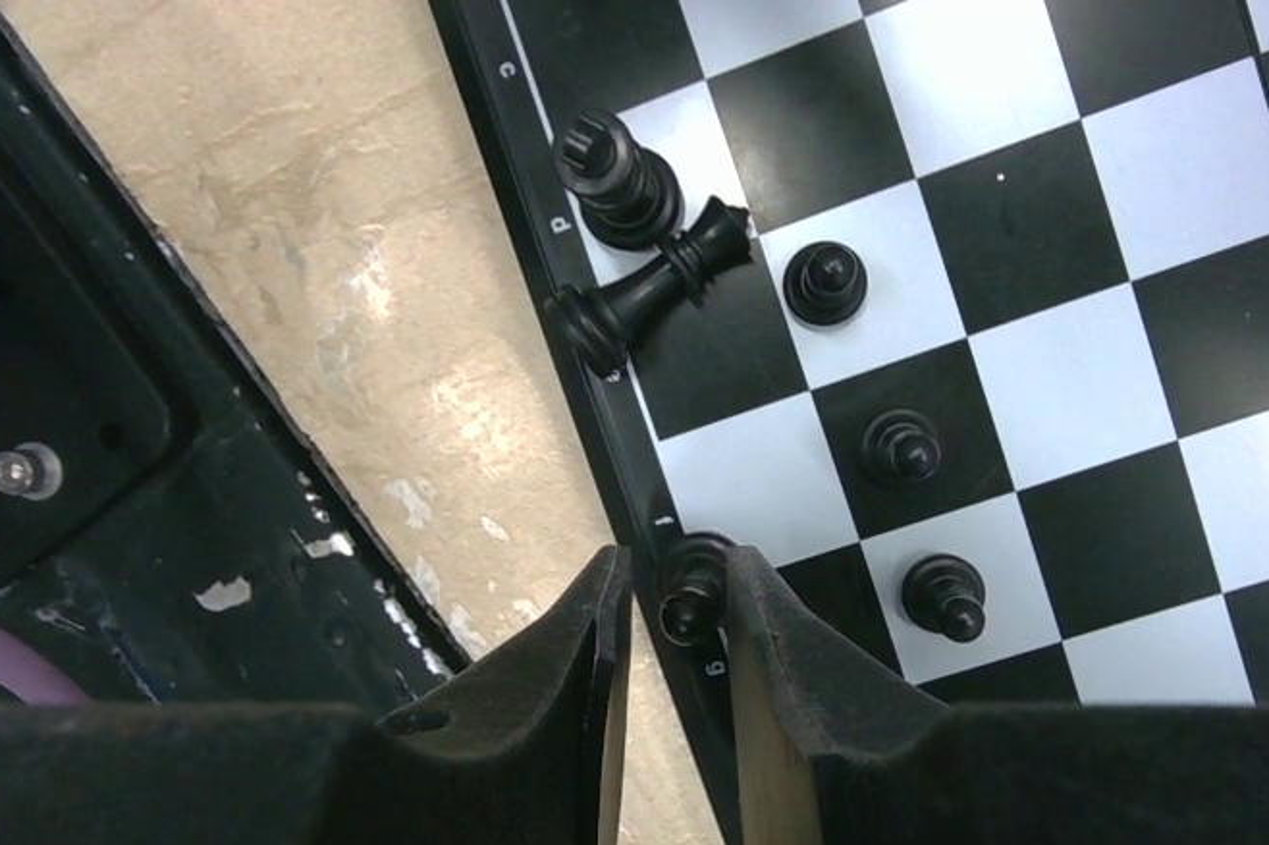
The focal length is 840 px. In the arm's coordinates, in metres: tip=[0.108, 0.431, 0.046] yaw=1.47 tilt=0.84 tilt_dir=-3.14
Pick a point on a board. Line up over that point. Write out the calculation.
Board: at (1150, 191)
Spot straight below the gripper: (687, 549)
Offset right in the picture ≈ 0.087 m
Offset up in the picture ≈ 0.067 m
Picture right, in the arm's axes = (cos(yaw), sin(yaw)) = (cos(1.47), sin(1.47)) = (0.101, 0.995)
Picture up, in the arm's axes = (-sin(yaw), cos(yaw)) = (-0.995, 0.101)
Move = offset right * picture right + offset up * picture up = 0.087 * (0.101, 0.995) + 0.067 * (-0.995, 0.101) = (-0.058, 0.093) m
Goal = tip + move = (0.108, 0.431) + (-0.058, 0.093) = (0.050, 0.524) m
Distance to move = sqrt((-0.058)^2 + 0.093^2) = 0.110 m
Lined up before moving (within 0.02 m)? 0.110 >= 0.02, so no
